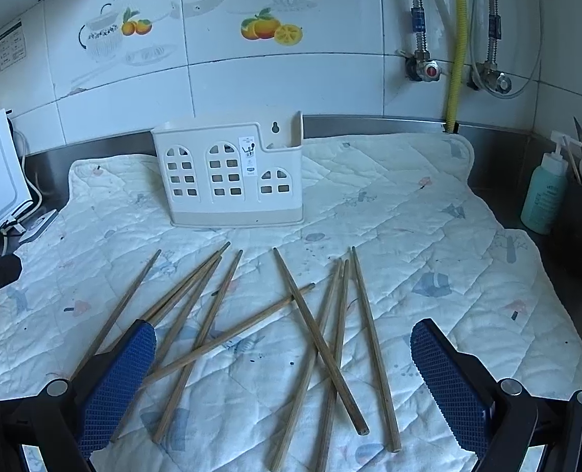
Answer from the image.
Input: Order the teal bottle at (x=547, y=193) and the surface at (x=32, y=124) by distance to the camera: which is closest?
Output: The teal bottle at (x=547, y=193).
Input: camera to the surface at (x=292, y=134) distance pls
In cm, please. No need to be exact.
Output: 41 centimetres.
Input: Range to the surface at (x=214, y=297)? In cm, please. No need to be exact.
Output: 31 centimetres.
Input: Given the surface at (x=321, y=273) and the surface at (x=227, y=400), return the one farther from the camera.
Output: The surface at (x=321, y=273).
